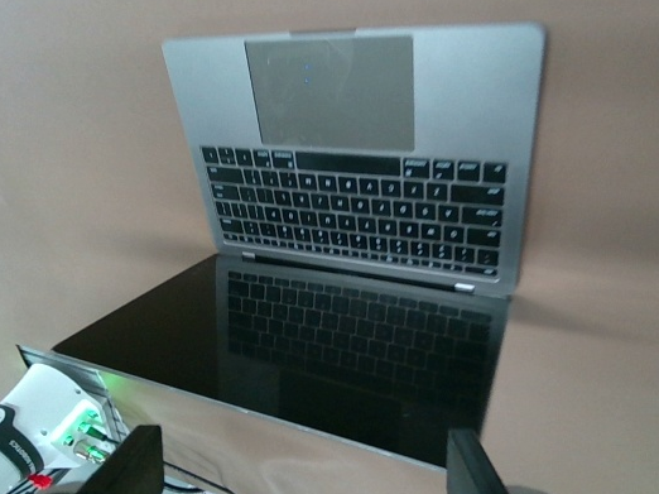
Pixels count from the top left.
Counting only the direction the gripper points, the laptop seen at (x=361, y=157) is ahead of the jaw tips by 24.5cm.
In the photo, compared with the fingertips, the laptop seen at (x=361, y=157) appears higher.
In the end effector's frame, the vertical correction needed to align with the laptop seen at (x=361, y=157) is 11.6cm up.
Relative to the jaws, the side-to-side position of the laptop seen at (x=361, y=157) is 2.9cm right.
